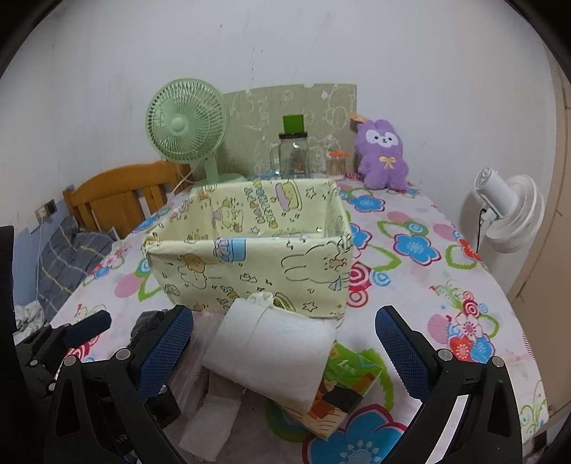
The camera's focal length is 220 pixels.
Give an estimate of the distance between the wooden headboard at <121, 193> and the jar at <293, 155>.
29.9 in
In this picture, how far from the camera is the purple plush at <384, 154>?
18.7 in
Tell me the distance from the camera to the jar at <293, 155>.
19.7 in
